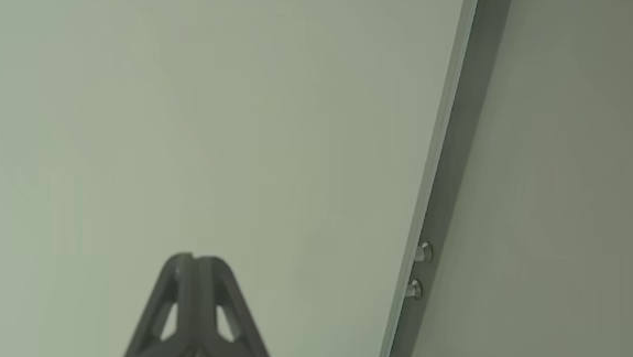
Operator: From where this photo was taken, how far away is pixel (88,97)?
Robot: Depth: 703 millimeters.
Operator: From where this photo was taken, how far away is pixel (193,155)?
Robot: Depth: 790 millimeters.
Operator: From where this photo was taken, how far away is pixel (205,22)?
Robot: Depth: 711 millimeters.
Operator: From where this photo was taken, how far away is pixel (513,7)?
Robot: Depth: 835 millimeters.
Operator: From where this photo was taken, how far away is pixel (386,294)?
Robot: Depth: 1025 millimeters.
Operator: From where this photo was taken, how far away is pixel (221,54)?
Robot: Depth: 737 millimeters.
